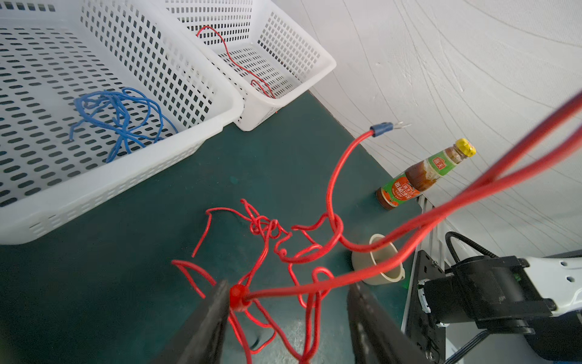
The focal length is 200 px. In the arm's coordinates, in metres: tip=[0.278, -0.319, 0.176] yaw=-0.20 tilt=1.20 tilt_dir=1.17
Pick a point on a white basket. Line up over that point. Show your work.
White basket: pixel (75, 48)
Spot straight below the gripper: (208, 327)
Gap right in the picture ≈ -0.259 m
Gap up in the picture ≈ 0.300 m
Picture right, in the arm's axes = (cos(yaw), sin(yaw)) = (cos(-0.20), sin(-0.20)) = (0.980, -0.199)
Picture up, in the arm's axes = (-sin(yaw), cos(yaw)) = (0.199, 0.980)
Move = gap right * picture right + gap up * picture up = -0.259 * (0.980, -0.199) + 0.300 * (0.199, 0.980) = (-0.194, 0.346) m
New position = tip + move = (0.278, -0.319) + (-0.194, 0.346) = (0.084, 0.027) m
Distance to move = sqrt((-0.194)^2 + 0.346^2) = 0.397 m
Lined up before the move (within 0.02 m)? 0.397 >= 0.02, so no
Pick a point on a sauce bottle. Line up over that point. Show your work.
Sauce bottle: pixel (419, 177)
Spot straight below the gripper: (208, 327)
Gap right in the picture ≈ 0.333 m
Gap up in the picture ≈ 0.229 m
Picture right, in the arm's axes = (cos(yaw), sin(yaw)) = (cos(-0.20), sin(-0.20)) = (0.980, -0.199)
Picture up, in the arm's axes = (-sin(yaw), cos(yaw)) = (0.199, 0.980)
Move = gap right * picture right + gap up * picture up = 0.333 * (0.980, -0.199) + 0.229 * (0.199, 0.980) = (0.372, 0.158) m
New position = tip + move = (0.278, -0.319) + (0.372, 0.158) = (0.650, -0.161) m
Distance to move = sqrt(0.372^2 + 0.158^2) = 0.404 m
Lined up before the move (within 0.02 m)? 0.404 >= 0.02, so no
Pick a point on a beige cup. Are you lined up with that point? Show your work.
Beige cup: pixel (362, 259)
Spot straight below the gripper: (208, 327)
Gap right in the picture ≈ 0.205 m
Gap up in the picture ≈ 0.082 m
Picture right, in the arm's axes = (cos(yaw), sin(yaw)) = (cos(-0.20), sin(-0.20)) = (0.980, -0.199)
Picture up, in the arm's axes = (-sin(yaw), cos(yaw)) = (0.199, 0.980)
Move = gap right * picture right + gap up * picture up = 0.205 * (0.980, -0.199) + 0.082 * (0.199, 0.980) = (0.217, 0.040) m
New position = tip + move = (0.278, -0.319) + (0.217, 0.040) = (0.495, -0.279) m
Distance to move = sqrt(0.217^2 + 0.040^2) = 0.221 m
Lined up (within 0.02 m)? 0.221 >= 0.02, so no
